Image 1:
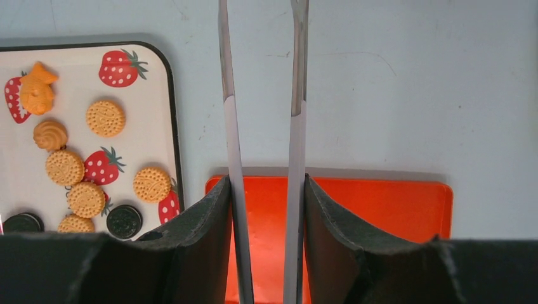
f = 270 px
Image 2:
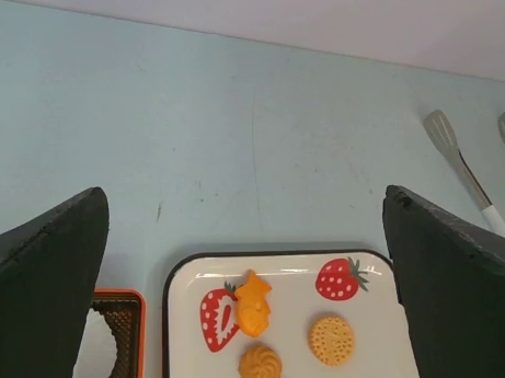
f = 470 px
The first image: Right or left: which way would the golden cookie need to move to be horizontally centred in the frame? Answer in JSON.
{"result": "right"}
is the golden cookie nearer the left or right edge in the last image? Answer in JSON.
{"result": "right"}
